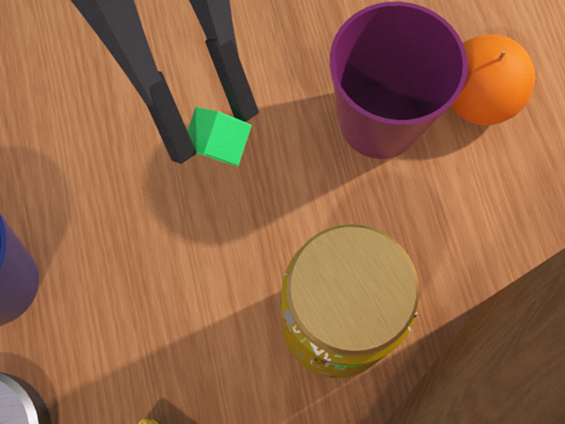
How far does pixel <307, 282> lie from the point of view of this shot?
A: 126 millimetres B: 619 millimetres C: 215 millimetres D: 364 millimetres
=> D
What's the z-distance of the block at pixel <218, 135> from the camera?
A: 621 millimetres B: 302 millimetres
=> B
How much distance separates the camera from the jar at pixel <348, 300>?
A: 727 millimetres B: 180 millimetres C: 362 millimetres
=> C
How far does pixel <348, 350> lie from the point of view of this shot?
A: 546 millimetres B: 354 millimetres
=> B
Does pixel <529, 290> or pixel <10, 313> sit farther from the camera?
A: pixel <10, 313> B: pixel <529, 290>
=> A
Tell me the distance from the viewpoint to the cup at pixel <394, 75>.
A: 306 millimetres B: 179 millimetres C: 522 millimetres D: 105 millimetres
=> C
Need depth of pixel <175, 344> from the camera.
A: 483 millimetres B: 821 millimetres
=> A
what is distance of pixel <418, 240> to the camera
A: 330 millimetres B: 770 millimetres C: 504 millimetres
=> C
